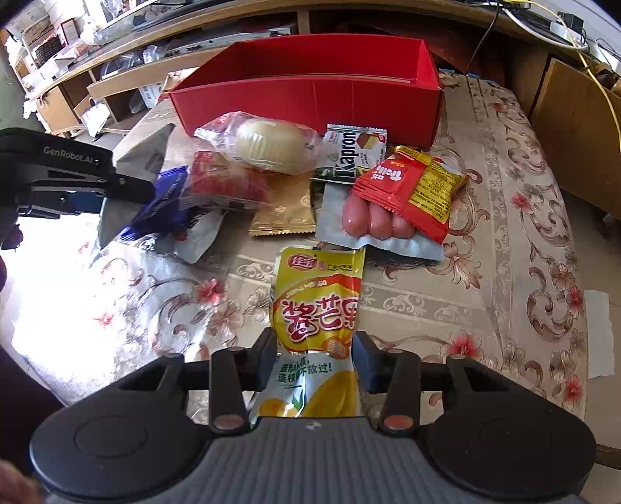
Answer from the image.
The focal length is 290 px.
The estimated depth of the yellow dried mango pouch at (316, 306) from the camera is 158 millimeters.
The Kapron wafer packet at (349, 151) is at a depth of 237 millimeters.
The surface at (338, 161) is at a depth of 232 millimeters.
The gold sachet at (283, 213) is at a depth of 223 millimeters.
From the viewpoint of this photo, the wrapped bread roll at (271, 147) is 206 millimeters away.
The depth of the surface at (540, 355) is 155 millimeters.
The segment joining the Kapron wafer packet at (349, 151) and the yellow dried mango pouch at (316, 306) has a length of 149 millimeters.
